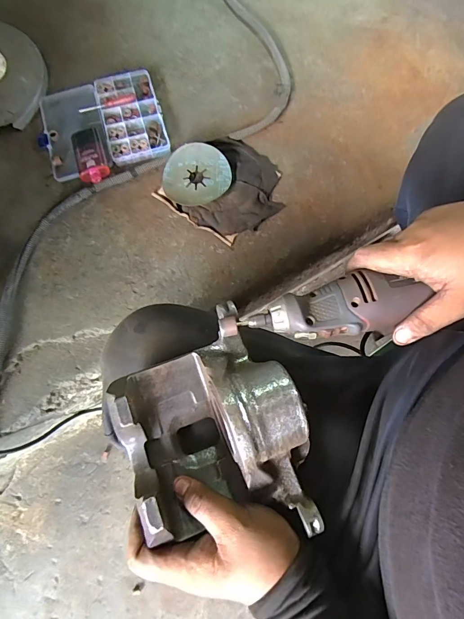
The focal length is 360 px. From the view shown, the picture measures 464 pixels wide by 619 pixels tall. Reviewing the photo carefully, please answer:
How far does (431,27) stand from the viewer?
697 millimetres

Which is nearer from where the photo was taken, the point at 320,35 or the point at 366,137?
the point at 366,137

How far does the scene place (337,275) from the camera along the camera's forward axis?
78.7cm

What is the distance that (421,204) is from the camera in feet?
1.500

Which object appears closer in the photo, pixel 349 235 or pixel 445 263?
pixel 445 263

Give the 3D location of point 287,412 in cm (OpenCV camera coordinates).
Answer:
(3.7, 6.8, 23.7)

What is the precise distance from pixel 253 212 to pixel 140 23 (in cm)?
47.1

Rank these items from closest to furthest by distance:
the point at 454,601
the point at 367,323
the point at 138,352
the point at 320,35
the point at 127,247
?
the point at 454,601, the point at 367,323, the point at 138,352, the point at 127,247, the point at 320,35

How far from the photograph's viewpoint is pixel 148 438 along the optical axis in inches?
10.84

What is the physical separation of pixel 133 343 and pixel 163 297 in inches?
8.69

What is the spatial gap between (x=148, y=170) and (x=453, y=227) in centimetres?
49.1

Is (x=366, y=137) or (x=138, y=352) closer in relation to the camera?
(x=138, y=352)

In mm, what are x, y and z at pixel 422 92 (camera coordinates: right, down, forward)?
(343, -390, 643)

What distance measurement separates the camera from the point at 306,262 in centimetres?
56.7

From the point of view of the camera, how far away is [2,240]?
0.560 meters

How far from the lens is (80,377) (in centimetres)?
51.7

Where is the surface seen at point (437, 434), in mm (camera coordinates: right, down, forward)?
(116, 71, 201)

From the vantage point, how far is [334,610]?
0.738 feet

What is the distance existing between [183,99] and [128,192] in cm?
21.2

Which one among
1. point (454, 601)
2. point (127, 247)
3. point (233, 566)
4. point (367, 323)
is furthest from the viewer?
point (127, 247)

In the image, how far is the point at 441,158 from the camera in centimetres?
42.2

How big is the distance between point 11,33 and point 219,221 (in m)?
0.524

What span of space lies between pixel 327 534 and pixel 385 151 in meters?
0.584
